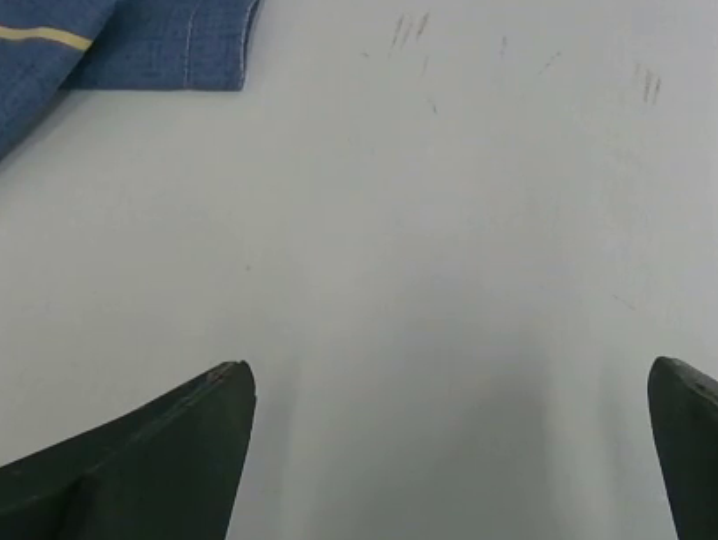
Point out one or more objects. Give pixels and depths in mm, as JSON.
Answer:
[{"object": "cloth", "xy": [29, 7], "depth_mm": 257}]

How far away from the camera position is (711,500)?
10.6 cm

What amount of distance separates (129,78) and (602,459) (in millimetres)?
211

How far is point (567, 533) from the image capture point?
17.1cm

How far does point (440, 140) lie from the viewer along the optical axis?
0.777ft

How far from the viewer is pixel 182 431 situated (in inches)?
4.58

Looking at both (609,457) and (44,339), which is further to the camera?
(44,339)

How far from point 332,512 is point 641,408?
0.293 feet

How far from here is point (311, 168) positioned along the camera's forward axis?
23.8 centimetres

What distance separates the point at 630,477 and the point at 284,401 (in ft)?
0.321

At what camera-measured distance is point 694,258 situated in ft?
0.671

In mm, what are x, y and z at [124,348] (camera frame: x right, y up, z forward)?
(-69, -24, 214)

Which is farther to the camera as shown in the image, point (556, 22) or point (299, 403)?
point (556, 22)

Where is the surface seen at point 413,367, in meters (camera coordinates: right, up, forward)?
(0.016, -0.028, 0.198)

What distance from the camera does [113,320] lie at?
21.9 cm

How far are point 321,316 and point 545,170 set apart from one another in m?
0.089

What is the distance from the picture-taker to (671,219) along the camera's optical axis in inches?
8.35

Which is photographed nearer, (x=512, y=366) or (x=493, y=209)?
(x=512, y=366)
